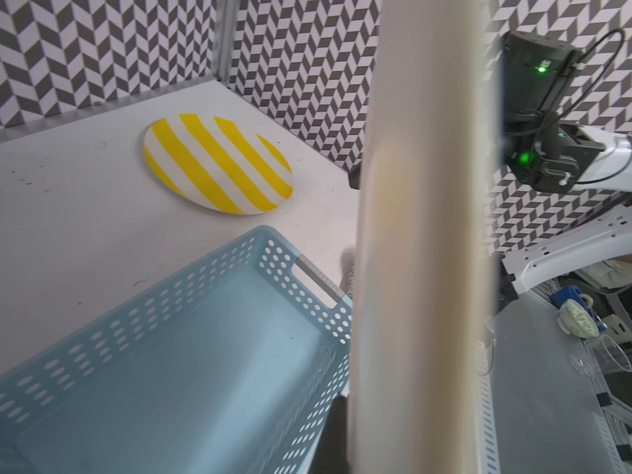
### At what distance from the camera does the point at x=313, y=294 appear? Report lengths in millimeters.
388 mm

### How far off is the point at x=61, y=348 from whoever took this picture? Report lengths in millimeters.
223 mm

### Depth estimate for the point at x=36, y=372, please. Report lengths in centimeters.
21.7 cm

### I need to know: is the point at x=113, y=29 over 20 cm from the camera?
Yes

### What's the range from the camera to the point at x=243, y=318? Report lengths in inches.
14.6 in

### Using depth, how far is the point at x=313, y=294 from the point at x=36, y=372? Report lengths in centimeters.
27.1 cm

